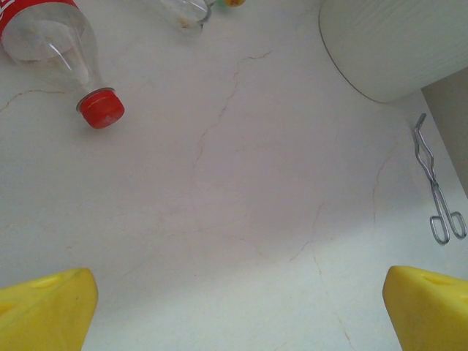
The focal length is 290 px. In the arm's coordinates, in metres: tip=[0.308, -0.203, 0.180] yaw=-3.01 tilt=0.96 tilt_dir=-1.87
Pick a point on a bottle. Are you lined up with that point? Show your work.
Bottle: at (46, 34)
Going straight down, the gripper lands at: (132, 289)
Offset right in the picture ~ -0.091 m
Offset up in the picture ~ 0.165 m
Picture right, in the arm's axes = (cos(yaw), sin(yaw)) = (cos(-3.01), sin(-3.01)) = (-0.991, -0.131)
Picture up, in the arm's axes = (-sin(yaw), cos(yaw)) = (0.131, -0.991)
Move = offset right * picture right + offset up * picture up = -0.091 * (-0.991, -0.131) + 0.165 * (0.131, -0.991) = (0.112, -0.152) m
Target = tip + move = (0.308, -0.203) + (0.112, -0.152) = (0.420, -0.355) m
Distance to move = sqrt(0.112**2 + (-0.152)**2) = 0.189 m
Lined up (within 0.02 m)? 0.189 >= 0.02, so no
